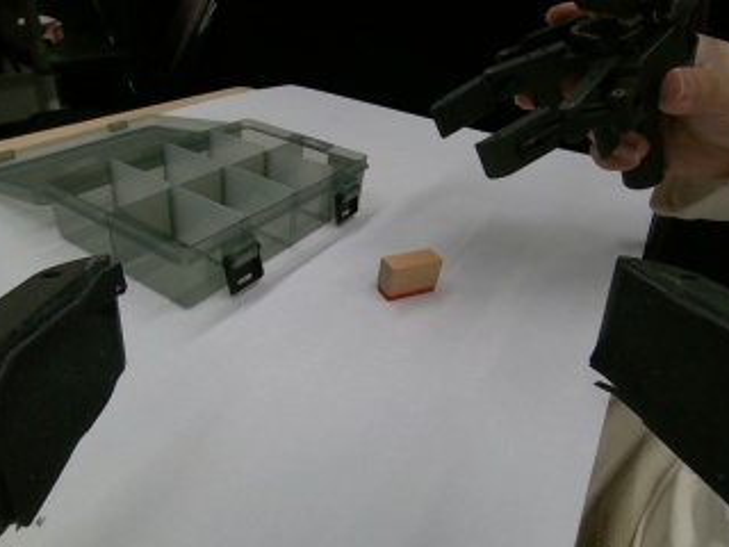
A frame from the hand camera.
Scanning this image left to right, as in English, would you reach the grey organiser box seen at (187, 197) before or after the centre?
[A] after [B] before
B
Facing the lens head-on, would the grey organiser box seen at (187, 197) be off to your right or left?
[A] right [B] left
A
